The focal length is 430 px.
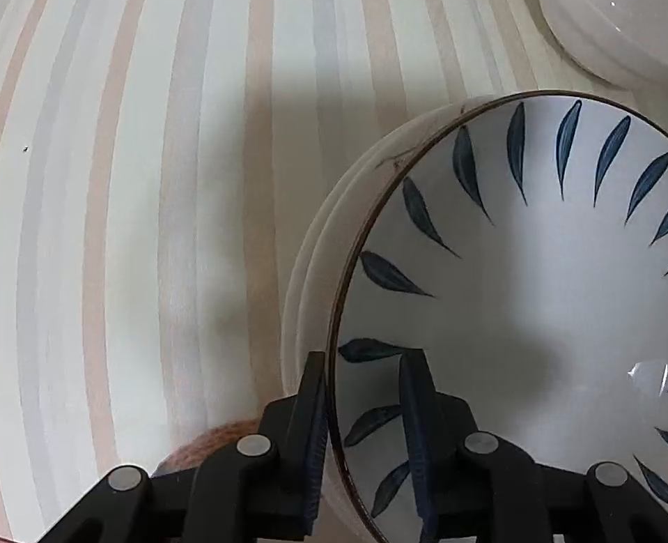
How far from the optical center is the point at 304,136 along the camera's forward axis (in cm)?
20.1

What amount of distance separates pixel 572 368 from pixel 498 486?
0.120 m

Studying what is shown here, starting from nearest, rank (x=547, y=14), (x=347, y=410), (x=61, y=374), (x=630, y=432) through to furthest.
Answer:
(x=347, y=410) < (x=630, y=432) < (x=61, y=374) < (x=547, y=14)

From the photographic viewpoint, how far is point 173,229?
0.623ft

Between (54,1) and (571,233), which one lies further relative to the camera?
(54,1)

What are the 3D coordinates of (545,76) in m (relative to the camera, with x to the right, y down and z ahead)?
(0.129, -0.119, 0.218)

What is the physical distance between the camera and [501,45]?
0.717ft

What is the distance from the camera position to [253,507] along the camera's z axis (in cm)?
6.7

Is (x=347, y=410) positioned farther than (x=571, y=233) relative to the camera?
No

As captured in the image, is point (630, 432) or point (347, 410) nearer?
point (347, 410)

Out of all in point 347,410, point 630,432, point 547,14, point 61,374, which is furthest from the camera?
point 547,14

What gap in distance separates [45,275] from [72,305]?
0.077 feet

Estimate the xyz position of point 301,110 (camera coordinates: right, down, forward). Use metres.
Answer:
(-0.017, -0.080, 0.203)

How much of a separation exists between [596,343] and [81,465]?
250 mm

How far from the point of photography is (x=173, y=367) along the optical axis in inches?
7.15

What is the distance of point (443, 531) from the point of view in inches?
2.52

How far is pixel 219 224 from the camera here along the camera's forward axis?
192mm

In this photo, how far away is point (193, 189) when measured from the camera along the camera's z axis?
0.634ft

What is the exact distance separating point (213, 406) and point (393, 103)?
173 millimetres

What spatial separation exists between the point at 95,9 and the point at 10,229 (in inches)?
5.78

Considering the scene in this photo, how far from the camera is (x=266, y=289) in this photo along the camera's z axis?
19.0 cm

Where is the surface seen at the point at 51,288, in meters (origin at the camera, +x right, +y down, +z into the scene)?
(-0.143, 0.010, 0.181)

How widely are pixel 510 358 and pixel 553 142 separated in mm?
85
